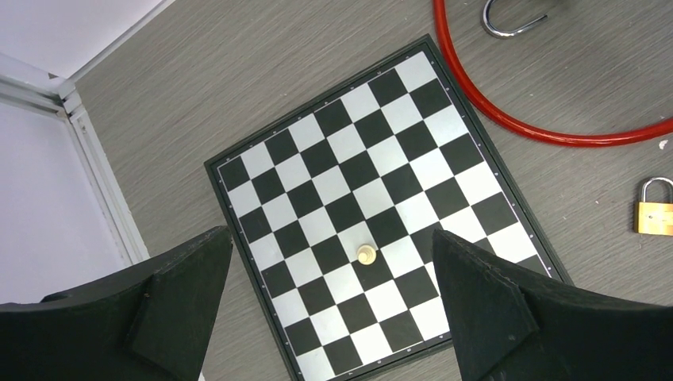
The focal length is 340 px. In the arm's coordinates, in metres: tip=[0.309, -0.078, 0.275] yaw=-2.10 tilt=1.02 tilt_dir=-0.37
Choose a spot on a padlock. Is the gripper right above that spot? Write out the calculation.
Padlock: pixel (655, 212)
Spot straight below the gripper: (387, 235)
Gap right in the picture ≈ 0.258 m
Gap up in the picture ≈ 0.021 m
Picture right, in the arm's axes = (cos(yaw), sin(yaw)) = (cos(-2.10), sin(-2.10)) = (-0.505, -0.863)
Picture up, in the arm's axes = (-sin(yaw), cos(yaw)) = (0.863, -0.505)
Move = gap right * picture right + gap up * picture up = 0.258 * (-0.505, -0.863) + 0.021 * (0.863, -0.505) = (-0.112, -0.233) m
New position = tip + move = (0.309, -0.078) + (-0.112, -0.233) = (0.197, -0.311) m
Distance to move = sqrt((-0.112)^2 + (-0.233)^2) = 0.259 m
Lined up (within 0.02 m)? 0.259 >= 0.02, so no
